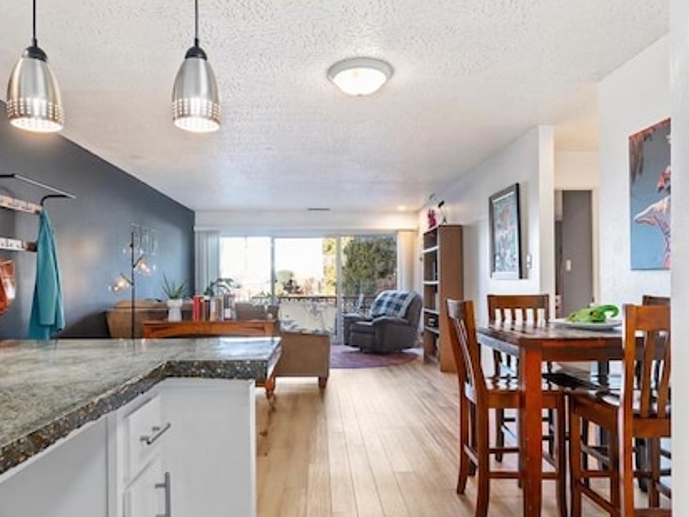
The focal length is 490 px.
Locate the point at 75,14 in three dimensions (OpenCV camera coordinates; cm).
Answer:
(-120, -108, 221)

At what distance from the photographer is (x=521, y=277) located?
13.9 ft

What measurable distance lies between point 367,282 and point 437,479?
246 inches

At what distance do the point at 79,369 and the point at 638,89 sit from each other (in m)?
3.04

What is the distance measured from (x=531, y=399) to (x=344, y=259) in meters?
6.84

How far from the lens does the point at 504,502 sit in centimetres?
243

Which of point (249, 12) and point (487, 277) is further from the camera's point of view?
point (487, 277)

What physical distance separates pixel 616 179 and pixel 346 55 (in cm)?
179

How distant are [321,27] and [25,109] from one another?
140cm

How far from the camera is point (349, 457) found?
300 centimetres

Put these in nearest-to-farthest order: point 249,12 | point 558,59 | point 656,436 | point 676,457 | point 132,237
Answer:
1. point 676,457
2. point 656,436
3. point 249,12
4. point 558,59
5. point 132,237

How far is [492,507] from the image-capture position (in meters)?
2.38

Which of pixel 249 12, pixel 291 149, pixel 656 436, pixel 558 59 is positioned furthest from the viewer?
pixel 291 149

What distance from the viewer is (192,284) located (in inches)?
329

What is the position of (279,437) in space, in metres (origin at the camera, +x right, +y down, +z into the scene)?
(-0.46, 1.25, 3.35)

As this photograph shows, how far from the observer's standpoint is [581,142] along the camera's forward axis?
454 centimetres

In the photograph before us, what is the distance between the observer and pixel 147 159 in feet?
16.0

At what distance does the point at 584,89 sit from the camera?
3244 millimetres

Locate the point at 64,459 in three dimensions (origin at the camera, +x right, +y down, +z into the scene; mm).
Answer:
(-616, 442, 1038)

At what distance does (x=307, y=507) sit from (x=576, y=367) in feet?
7.70

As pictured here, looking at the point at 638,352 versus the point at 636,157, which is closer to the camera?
the point at 638,352

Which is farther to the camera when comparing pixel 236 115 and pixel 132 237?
pixel 132 237

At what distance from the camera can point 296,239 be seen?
8858mm
